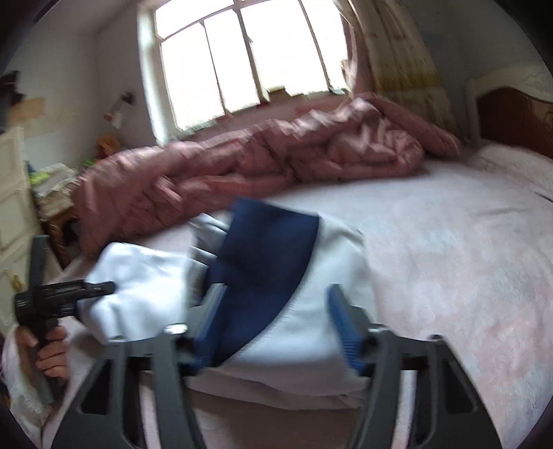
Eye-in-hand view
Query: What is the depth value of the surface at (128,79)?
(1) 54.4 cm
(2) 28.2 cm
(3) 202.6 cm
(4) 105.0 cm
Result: (4)
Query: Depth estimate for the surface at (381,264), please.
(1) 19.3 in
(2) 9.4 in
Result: (2)
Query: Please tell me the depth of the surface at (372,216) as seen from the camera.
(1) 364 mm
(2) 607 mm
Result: (1)
